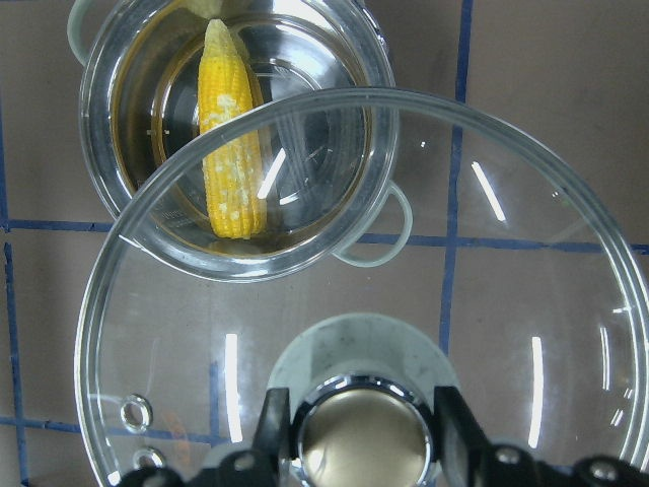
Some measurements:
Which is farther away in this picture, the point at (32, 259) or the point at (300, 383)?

the point at (32, 259)

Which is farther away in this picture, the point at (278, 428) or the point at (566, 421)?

the point at (566, 421)

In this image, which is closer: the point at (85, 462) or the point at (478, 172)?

the point at (478, 172)

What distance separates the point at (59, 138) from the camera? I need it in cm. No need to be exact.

roughly 50 centimetres

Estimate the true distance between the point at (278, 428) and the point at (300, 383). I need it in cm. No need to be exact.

roughly 3 centimetres

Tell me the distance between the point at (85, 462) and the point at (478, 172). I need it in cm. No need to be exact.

roughly 55 centimetres

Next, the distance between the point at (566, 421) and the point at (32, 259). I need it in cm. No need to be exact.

roughly 60 centimetres

